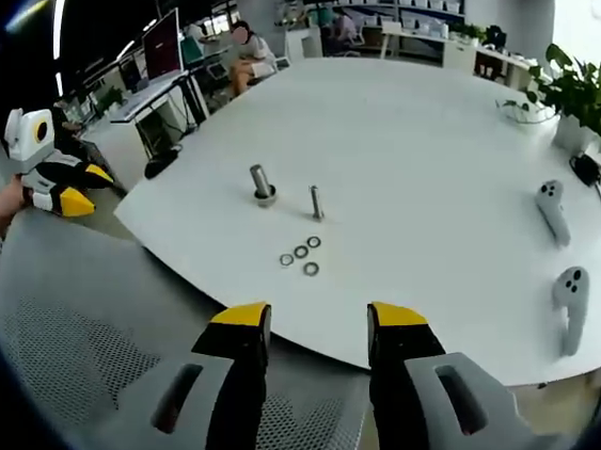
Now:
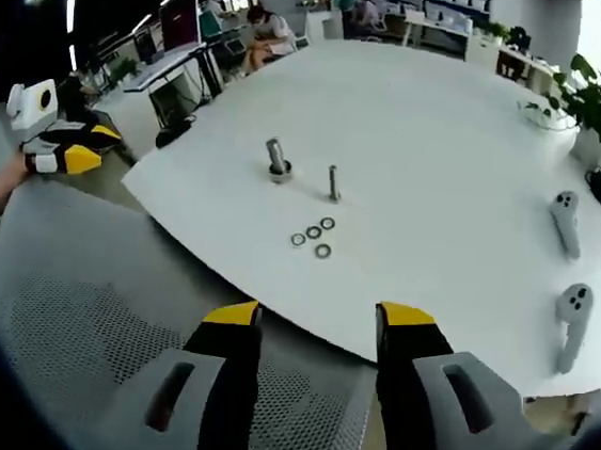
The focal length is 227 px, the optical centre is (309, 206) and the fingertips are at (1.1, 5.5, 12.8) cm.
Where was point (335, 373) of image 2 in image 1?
[329, 385]
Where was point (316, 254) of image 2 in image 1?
[305, 272]
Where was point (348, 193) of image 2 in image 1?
[331, 211]
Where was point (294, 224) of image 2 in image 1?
[281, 245]
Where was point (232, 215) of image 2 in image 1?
[221, 241]
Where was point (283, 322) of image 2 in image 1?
[277, 339]
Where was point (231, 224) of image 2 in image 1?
[220, 249]
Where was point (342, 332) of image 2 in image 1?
[334, 343]
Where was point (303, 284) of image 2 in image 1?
[294, 301]
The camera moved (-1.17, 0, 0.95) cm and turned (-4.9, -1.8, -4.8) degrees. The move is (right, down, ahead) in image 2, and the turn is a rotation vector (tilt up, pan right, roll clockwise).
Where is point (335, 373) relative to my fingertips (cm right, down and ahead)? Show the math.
Match in image 1: (329, 385)
Lens distortion: too large to triangulate
Depth ~ 17.1 cm
Right of the camera ~ 2.5 cm
Down from the camera ~ 15.9 cm
Offset = (right, down, depth) - fingertips = (2.5, 15.9, 17.1) - (1.1, 5.5, 12.8) = (1.4, 10.4, 4.3) cm
Between the fingers? no
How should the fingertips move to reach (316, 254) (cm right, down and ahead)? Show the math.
Match in image 1: (305, 272)
Lens distortion: small
With the camera's turn undone = (305, 272) rotated by (4.9, 1.8, 4.8) degrees = (308, 251)
Disparity in x = 308 - 316 = -8 px, too small to triangulate
Depth ~ 26.5 cm
Right of the camera = (x - centre x) * depth / focal length = (316 - 309) * 26.5 / 227 = 0.8 cm
Down from the camera = (y - centre y) * depth / focal length = (254 - 206) * 26.5 / 227 = 5.6 cm
Offset = (right, down, depth) - fingertips = (0.8, 5.6, 26.5) - (1.1, 5.5, 12.8) = (-0.3, 0.1, 13.7) cm
Between the fingers? no
